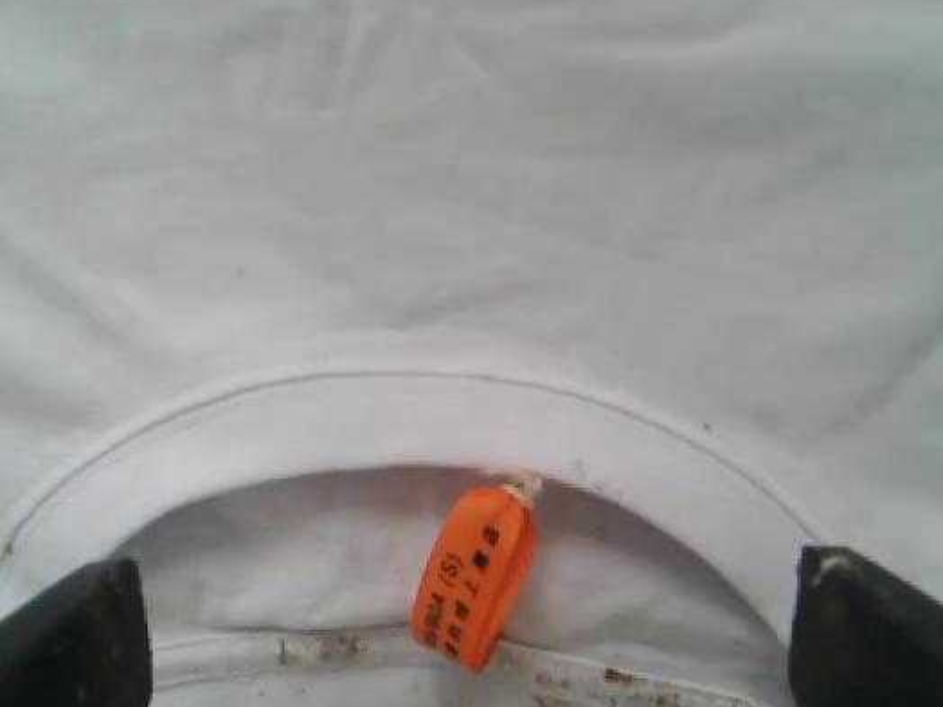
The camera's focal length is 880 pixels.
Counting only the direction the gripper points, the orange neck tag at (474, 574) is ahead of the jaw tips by 3.1 centimetres.
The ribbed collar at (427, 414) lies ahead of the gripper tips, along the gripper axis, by 5.2 centimetres.
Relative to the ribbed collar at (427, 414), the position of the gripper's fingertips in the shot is lower.
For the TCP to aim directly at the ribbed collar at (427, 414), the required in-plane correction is 0.7 centimetres to the left and 0.8 centimetres up.
